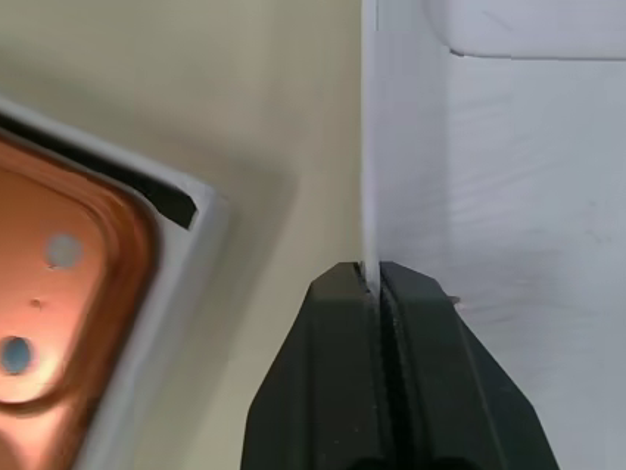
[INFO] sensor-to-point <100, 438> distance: 10.7 cm
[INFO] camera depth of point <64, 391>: 10.2 cm
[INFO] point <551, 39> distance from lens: 10.8 cm
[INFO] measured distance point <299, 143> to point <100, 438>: 7.0 cm
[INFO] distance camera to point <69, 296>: 10.0 cm
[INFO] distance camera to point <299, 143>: 12.4 cm
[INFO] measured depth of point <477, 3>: 10.8 cm
